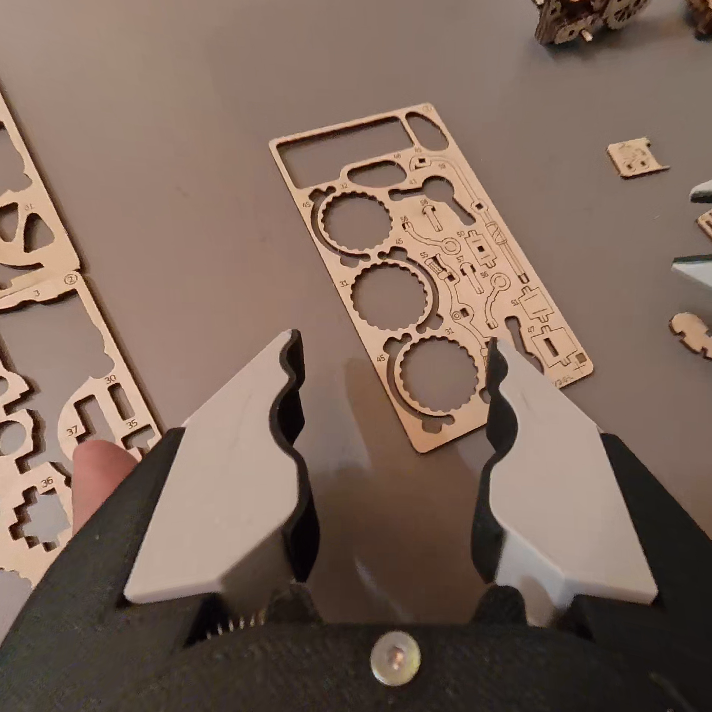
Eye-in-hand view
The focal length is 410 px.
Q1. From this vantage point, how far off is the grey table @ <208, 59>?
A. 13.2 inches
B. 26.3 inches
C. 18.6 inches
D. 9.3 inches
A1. D

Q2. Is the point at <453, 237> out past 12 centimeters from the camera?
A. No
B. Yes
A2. B

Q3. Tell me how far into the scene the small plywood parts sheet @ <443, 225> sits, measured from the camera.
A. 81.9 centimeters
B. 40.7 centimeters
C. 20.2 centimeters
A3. C

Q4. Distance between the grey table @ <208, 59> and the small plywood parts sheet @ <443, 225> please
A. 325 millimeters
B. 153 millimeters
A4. B

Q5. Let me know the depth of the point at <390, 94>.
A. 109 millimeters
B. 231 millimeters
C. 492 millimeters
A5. B

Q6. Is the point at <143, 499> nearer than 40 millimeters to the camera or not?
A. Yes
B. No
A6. B

